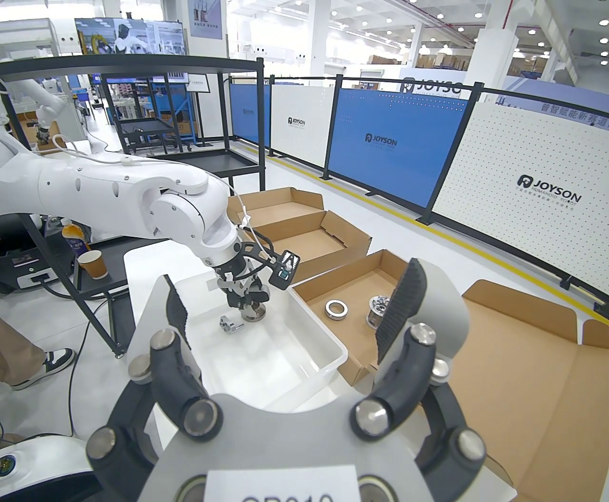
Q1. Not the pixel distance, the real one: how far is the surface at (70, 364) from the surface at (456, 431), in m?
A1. Somewhere around 1.297 m.

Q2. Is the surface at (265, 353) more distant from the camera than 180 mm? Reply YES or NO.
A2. YES

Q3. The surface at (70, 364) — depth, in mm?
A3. About 849 mm.

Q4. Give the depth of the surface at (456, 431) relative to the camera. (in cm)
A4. About 6.6 cm from the camera.

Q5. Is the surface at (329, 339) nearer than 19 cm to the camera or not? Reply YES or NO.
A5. NO

